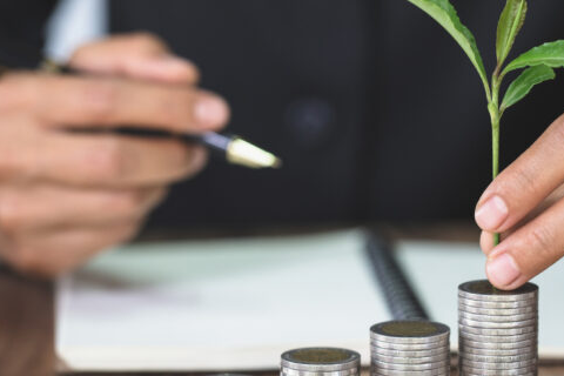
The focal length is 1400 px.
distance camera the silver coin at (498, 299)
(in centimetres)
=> roughly 46 centimetres
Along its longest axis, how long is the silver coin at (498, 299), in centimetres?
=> roughly 3 centimetres
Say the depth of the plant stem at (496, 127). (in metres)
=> roughly 0.46 metres
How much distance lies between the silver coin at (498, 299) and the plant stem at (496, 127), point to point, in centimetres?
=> roughly 6 centimetres
